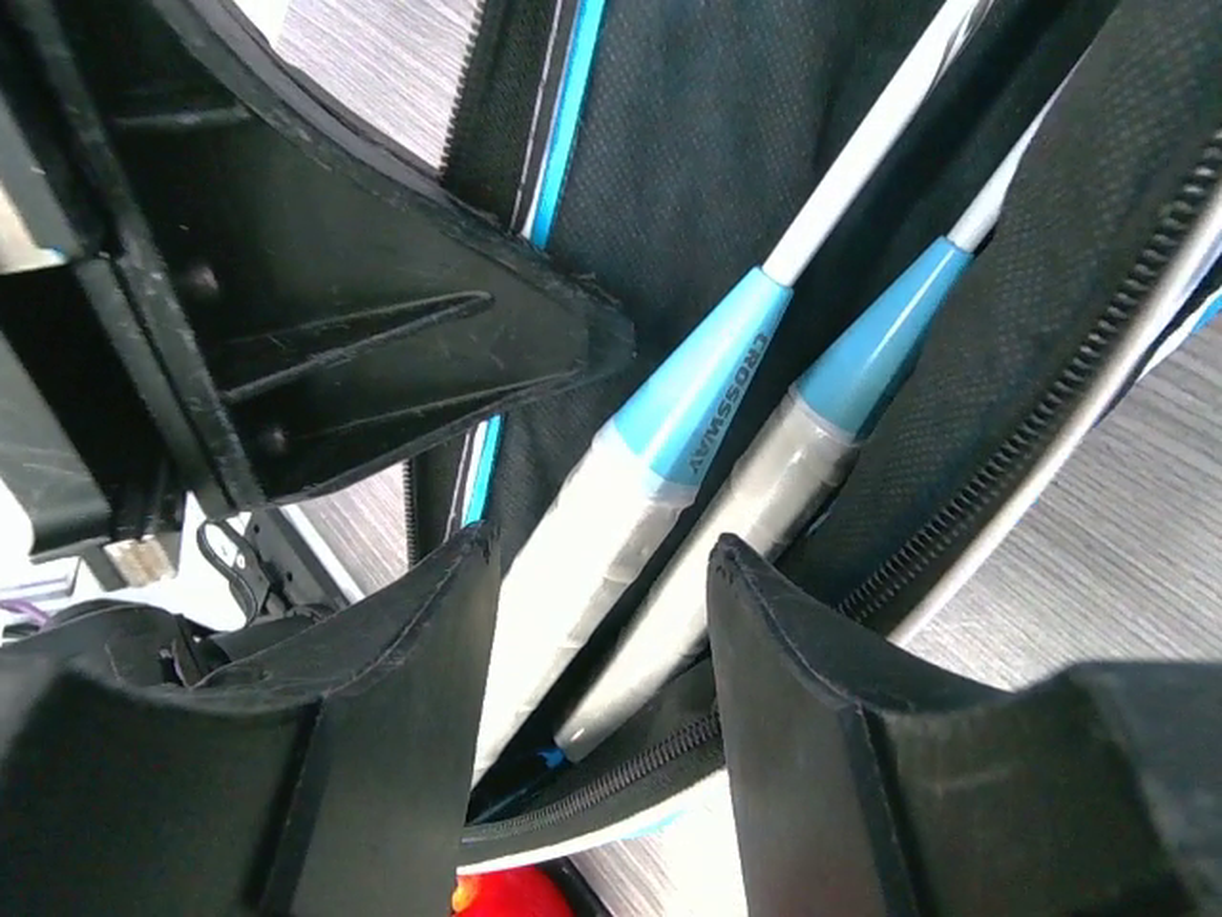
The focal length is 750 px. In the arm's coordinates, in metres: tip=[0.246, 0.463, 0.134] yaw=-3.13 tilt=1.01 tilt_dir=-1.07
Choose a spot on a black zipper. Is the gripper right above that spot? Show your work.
Black zipper: at (1007, 463)
Going straight down, the gripper lands at: (629, 542)
Error right in the image ≈ 0.070 m
Error up in the image ≈ 0.018 m
Image right, in the arm's axes = (cos(yaw), sin(yaw)) = (cos(-3.13), sin(-3.13)) = (-1.000, -0.012)
Image up, in the arm's axes = (-sin(yaw), cos(yaw)) = (0.012, -1.000)
Move = error right * image right + error up * image up = 0.070 * (-1.000, -0.012) + 0.018 * (0.012, -1.000) = (-0.070, -0.019) m
New position = tip + move = (0.246, 0.463) + (-0.070, -0.019) = (0.176, 0.444) m
Distance to move = sqrt((-0.070)^2 + (-0.019)^2) = 0.073 m
Lined up (within 0.02 m)? 0.073 >= 0.02, so no
